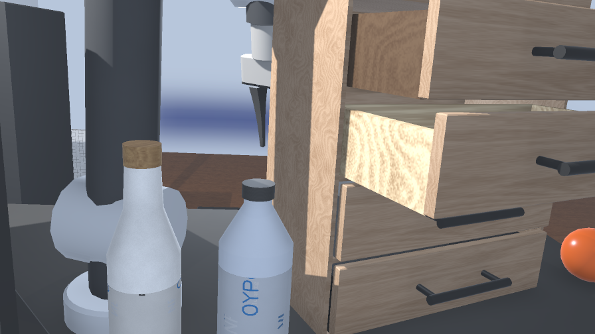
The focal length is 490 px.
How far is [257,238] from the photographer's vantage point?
1.397 feet

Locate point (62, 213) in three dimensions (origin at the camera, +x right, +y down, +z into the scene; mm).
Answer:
(-247, 49, 510)

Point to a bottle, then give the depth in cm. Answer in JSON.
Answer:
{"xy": [255, 266], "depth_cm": 42.3}

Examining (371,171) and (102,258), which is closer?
(371,171)

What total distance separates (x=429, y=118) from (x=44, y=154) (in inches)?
50.20

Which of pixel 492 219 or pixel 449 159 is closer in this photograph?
pixel 449 159

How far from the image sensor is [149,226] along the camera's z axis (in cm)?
38.5

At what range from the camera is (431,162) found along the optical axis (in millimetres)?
376

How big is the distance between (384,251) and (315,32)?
0.811 ft

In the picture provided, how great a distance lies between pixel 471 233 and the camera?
1.928 ft

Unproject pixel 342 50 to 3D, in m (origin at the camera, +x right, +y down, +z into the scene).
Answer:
(0.043, -0.112, 0.465)

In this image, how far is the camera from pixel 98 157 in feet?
1.621

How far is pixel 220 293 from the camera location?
449mm

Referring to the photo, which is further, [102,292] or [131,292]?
[102,292]

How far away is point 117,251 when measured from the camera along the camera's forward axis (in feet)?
1.261

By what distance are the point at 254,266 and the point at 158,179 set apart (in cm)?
11.1

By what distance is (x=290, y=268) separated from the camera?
45.0 centimetres

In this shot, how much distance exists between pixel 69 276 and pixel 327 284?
0.357m
